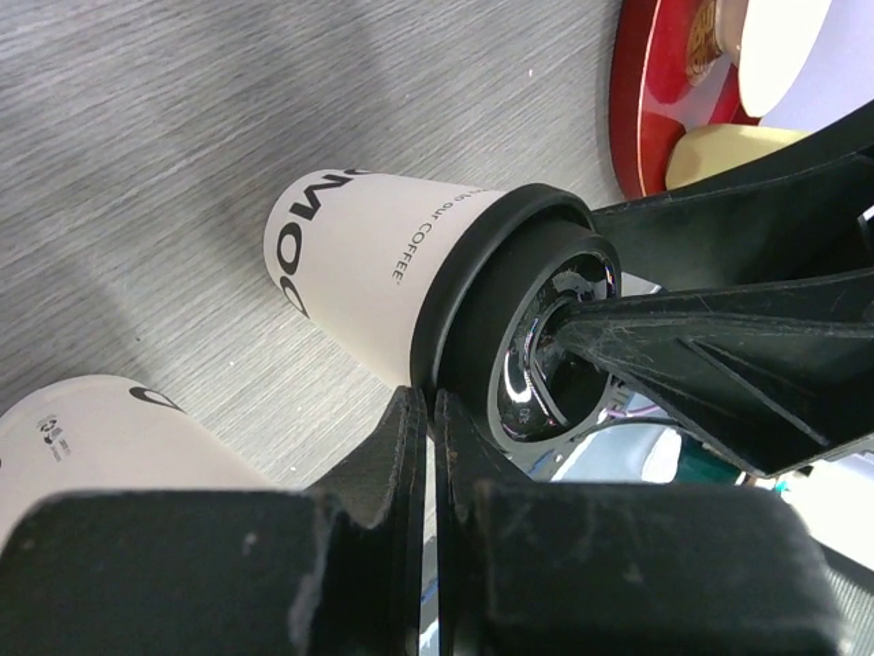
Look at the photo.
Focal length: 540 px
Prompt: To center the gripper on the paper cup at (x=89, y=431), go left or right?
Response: left

